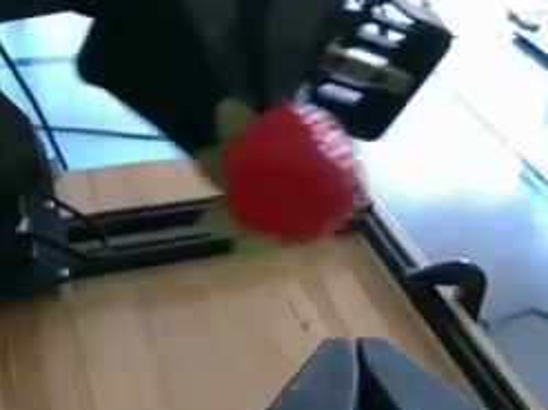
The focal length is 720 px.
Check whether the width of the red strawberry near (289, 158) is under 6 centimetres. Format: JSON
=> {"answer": true}
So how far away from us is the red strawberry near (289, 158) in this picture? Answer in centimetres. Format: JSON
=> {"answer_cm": 15.1}
